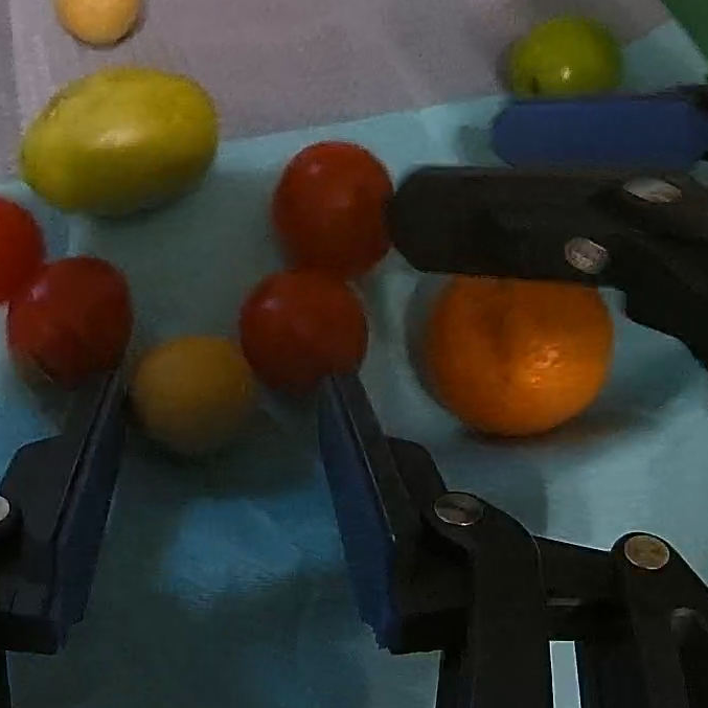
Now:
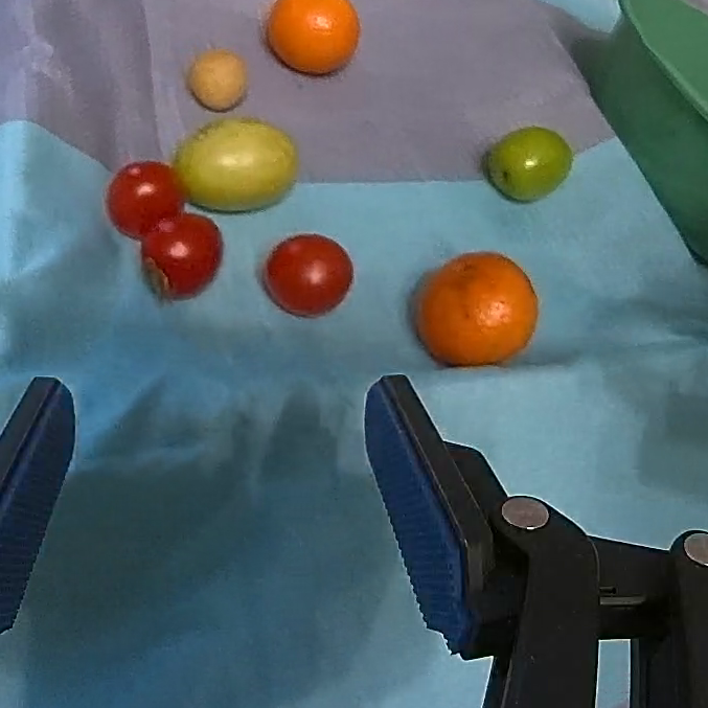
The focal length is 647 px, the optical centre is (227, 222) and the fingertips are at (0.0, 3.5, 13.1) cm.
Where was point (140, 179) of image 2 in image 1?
out of view
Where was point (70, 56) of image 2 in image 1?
out of view
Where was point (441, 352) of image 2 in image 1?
[472, 419]
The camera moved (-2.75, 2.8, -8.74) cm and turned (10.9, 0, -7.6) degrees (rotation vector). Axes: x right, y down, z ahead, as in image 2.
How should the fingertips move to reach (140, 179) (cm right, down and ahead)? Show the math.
In image 1: out of view, so can't triangulate
Depth by eye ~ 21.8 cm
Right of the camera = (x - centre x) * depth / focal length = (140 - 227) * 21.8 / 647 = -2.9 cm
Down from the camera = (y - centre y) * depth / focal length = (179 - 222) * 21.8 / 647 = -1.4 cm
Offset = (right, down, depth) - fingertips = (-2.9, -1.4, 21.8) - (0.0, 3.5, 13.1) = (-2.9, -4.9, 8.7) cm
Is that point where the fingertips would close? no
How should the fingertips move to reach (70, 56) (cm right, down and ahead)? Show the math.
In image 1: out of view, so can't triangulate
Depth by eye ~ 24.8 cm
Right of the camera ~ -6.3 cm
Down from the camera ~ -6.7 cm
Offset = (right, down, depth) - fingertips = (-6.3, -6.7, 24.8) - (0.0, 3.5, 13.1) = (-6.3, -10.2, 11.7) cm
Is that point where the fingertips would close? no
